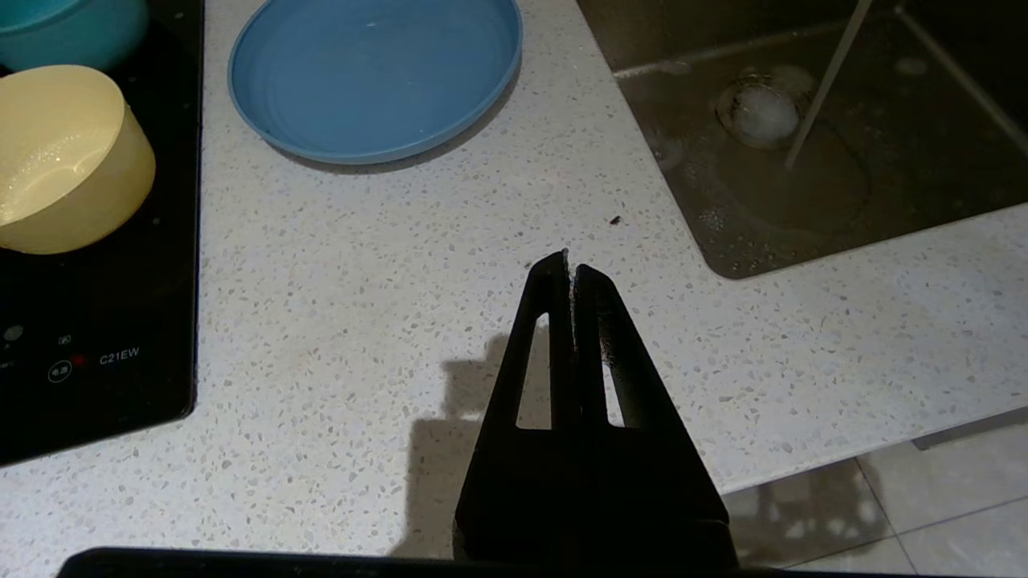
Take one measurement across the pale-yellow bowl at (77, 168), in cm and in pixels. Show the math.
Actual size ≈ 11.2 cm
Edge pixels: (77, 65), (77, 249)
Apparent size = 249 - 65 = 184 px
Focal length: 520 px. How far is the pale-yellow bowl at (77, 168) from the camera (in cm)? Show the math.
Distance = focal length × actual size / apparent size = 520 × 11.2 / 184 = 31.7 cm
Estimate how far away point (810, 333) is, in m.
0.273
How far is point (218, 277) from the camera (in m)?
0.309
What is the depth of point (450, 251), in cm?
31.0
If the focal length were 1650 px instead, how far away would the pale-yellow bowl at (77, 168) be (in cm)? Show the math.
Distance = focal length × actual size / apparent size = 1650 × 11.2 / 184 = 100.4 cm
